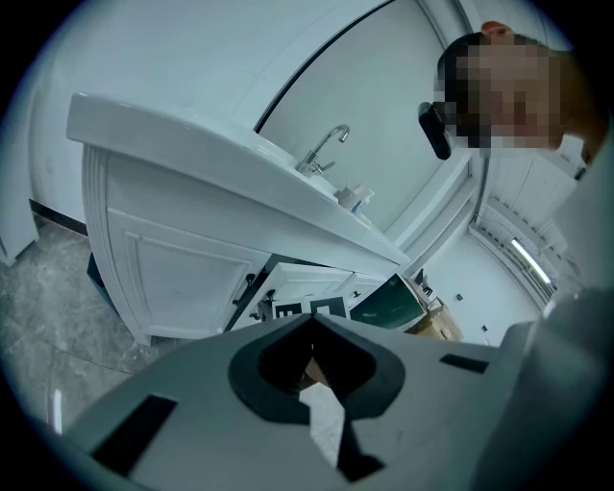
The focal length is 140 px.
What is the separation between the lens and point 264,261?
0.936ft

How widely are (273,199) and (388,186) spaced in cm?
127.5

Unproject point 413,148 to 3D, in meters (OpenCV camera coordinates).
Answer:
(0.886, -0.810, 0.907)

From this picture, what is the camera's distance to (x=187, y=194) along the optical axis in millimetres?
149

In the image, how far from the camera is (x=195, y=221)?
176mm

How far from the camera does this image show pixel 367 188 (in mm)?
772

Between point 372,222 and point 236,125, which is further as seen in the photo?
point 372,222

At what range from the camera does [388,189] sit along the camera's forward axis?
1.129 m

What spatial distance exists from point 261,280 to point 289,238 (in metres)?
0.127

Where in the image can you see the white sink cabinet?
(172, 279)

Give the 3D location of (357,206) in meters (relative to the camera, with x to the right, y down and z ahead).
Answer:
(0.298, -0.232, 0.809)

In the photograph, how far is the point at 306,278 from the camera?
1.135 ft

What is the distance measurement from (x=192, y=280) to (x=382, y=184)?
1.316 meters

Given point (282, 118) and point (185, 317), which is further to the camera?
point (282, 118)

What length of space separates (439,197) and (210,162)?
198.4 centimetres

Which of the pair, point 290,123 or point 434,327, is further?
point 434,327

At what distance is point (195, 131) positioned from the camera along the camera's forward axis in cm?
9.0

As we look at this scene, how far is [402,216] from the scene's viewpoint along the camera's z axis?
56.42 inches
